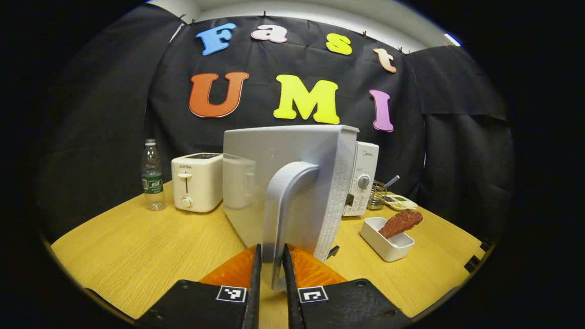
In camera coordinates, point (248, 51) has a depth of 66.8 cm.
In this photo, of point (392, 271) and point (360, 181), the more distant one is point (360, 181).
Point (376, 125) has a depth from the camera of 81.7 cm.
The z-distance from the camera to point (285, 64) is 72.1 cm.
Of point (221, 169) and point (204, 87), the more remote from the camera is point (204, 87).
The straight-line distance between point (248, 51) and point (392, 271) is 113.2 cm.
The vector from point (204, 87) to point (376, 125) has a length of 93.9 cm.
